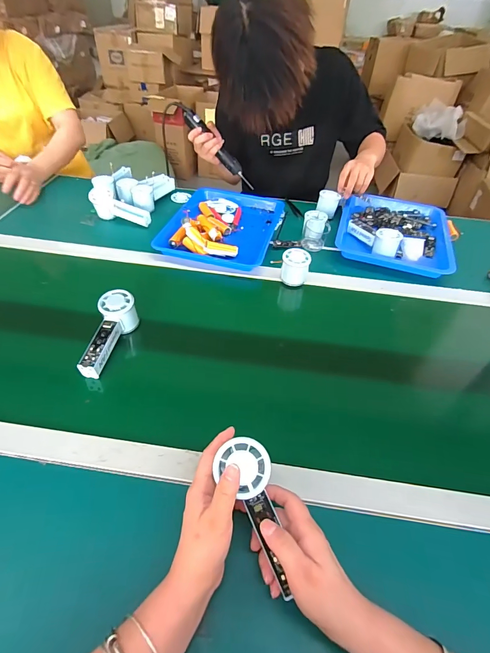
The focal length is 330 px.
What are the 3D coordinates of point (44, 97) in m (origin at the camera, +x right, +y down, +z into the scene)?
(-0.644, -0.734, 1.074)

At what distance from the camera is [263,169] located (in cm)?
119.0

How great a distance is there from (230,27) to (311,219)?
18.24 inches

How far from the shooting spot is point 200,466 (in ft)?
1.163

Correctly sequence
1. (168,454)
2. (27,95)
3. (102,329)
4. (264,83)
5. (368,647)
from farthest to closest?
(27,95) > (264,83) > (102,329) > (168,454) > (368,647)

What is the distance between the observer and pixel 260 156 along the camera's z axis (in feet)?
3.821

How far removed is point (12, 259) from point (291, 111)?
3.640ft

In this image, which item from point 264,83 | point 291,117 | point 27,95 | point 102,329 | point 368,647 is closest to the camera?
point 368,647

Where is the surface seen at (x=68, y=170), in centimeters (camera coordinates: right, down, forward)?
(-61.3, -54.1, 115.9)

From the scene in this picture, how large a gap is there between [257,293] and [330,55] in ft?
2.363

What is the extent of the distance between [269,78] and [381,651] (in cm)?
97.2

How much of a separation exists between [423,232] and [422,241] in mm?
52

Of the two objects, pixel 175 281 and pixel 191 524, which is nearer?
pixel 191 524

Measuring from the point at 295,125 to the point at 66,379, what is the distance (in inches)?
39.51

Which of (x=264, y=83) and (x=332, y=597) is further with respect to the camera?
(x=264, y=83)

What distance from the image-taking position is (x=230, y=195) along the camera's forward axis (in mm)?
984

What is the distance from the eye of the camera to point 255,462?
33.2 cm

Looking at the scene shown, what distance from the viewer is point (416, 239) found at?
868 millimetres

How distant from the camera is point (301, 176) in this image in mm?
1164

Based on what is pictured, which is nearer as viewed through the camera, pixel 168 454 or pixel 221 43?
pixel 168 454

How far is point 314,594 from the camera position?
0.283 metres

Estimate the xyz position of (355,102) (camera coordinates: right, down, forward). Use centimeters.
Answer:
(34.5, -69.8, 105.1)

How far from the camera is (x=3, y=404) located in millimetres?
732
